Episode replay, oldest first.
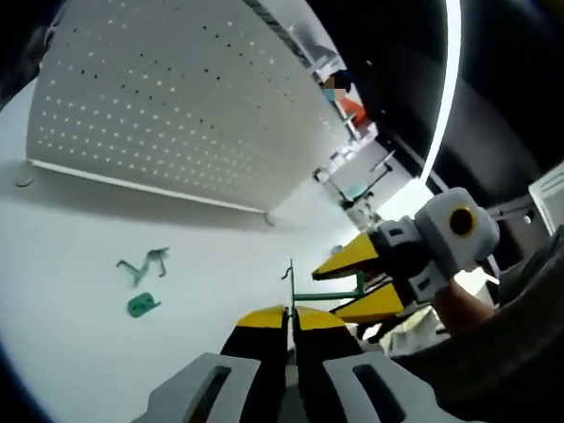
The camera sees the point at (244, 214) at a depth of 569 mm.
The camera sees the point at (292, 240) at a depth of 679 mm.
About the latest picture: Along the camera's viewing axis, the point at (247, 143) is 394 mm out.
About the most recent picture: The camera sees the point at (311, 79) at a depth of 331 mm.
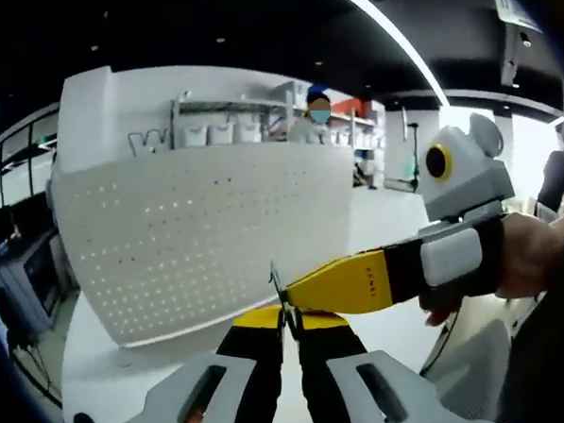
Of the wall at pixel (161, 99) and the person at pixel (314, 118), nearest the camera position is the person.
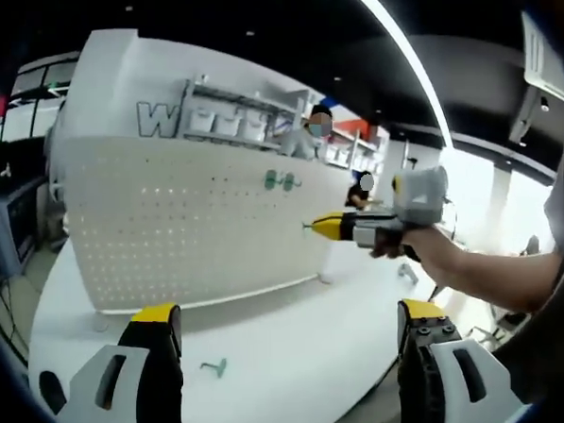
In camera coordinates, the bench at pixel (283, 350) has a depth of 353 mm.
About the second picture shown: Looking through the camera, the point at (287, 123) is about 2640 mm away.
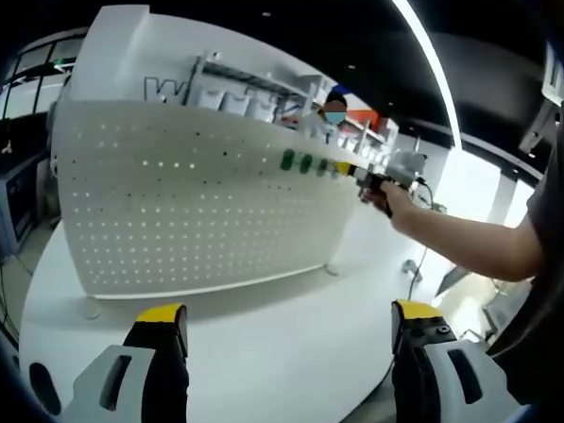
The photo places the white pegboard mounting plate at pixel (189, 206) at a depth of 315 mm.
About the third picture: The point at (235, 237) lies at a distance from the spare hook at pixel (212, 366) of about 277 mm.
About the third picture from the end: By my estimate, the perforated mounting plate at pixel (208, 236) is 350 mm from the camera.
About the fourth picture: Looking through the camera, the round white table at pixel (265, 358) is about 294 mm away.
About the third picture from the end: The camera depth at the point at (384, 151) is 4519 mm.
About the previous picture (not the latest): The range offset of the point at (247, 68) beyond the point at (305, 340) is 2051 mm.
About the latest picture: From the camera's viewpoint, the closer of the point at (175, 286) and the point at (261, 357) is the point at (261, 357).
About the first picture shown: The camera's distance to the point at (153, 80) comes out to 194 mm.
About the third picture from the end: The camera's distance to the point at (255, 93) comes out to 2735 mm.
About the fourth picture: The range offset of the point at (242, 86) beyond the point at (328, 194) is 1863 mm.
